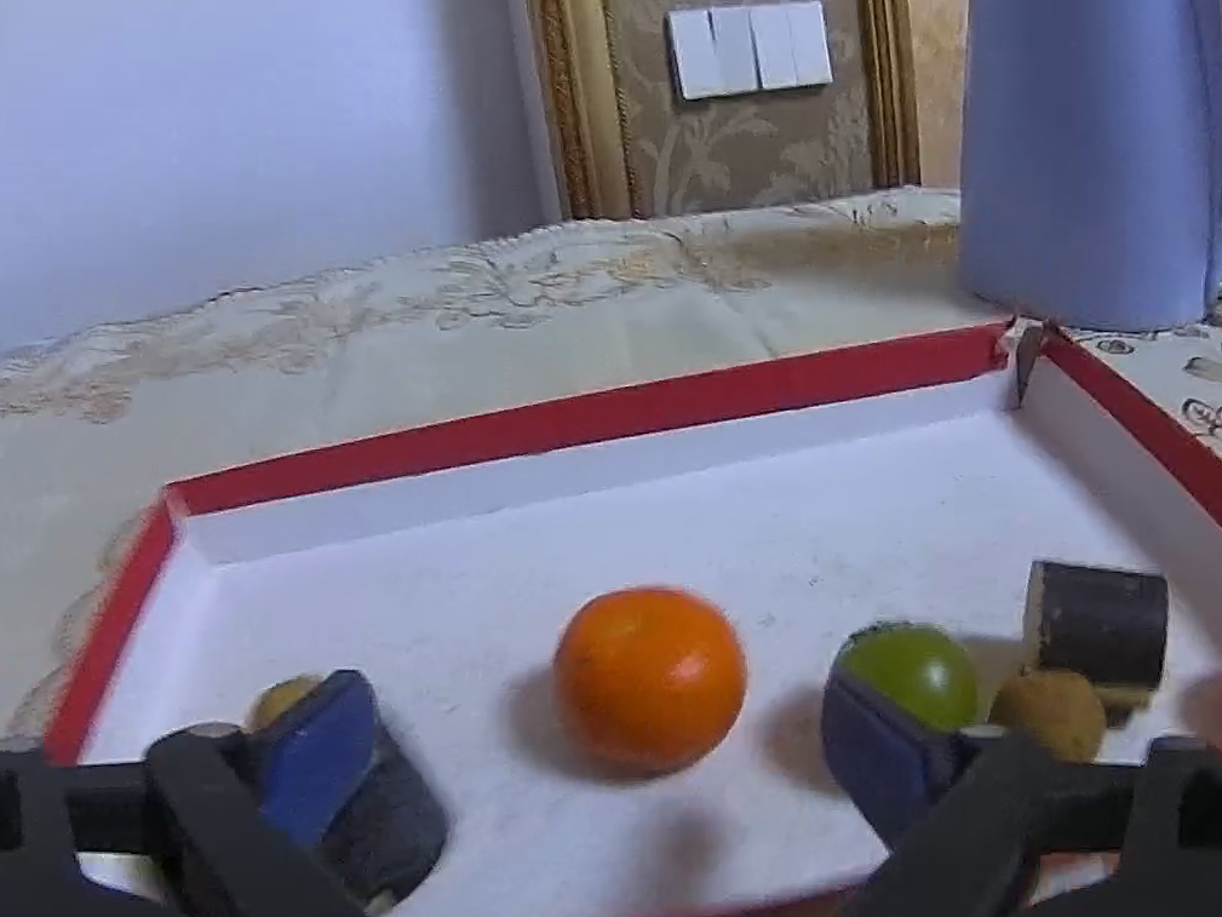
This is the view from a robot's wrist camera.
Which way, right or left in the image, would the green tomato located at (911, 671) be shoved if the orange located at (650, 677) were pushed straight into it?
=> right
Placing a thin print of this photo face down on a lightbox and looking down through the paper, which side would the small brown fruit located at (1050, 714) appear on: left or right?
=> left
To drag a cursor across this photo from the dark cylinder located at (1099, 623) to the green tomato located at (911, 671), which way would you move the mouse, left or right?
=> left
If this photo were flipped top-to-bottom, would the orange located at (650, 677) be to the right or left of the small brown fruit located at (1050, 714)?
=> left
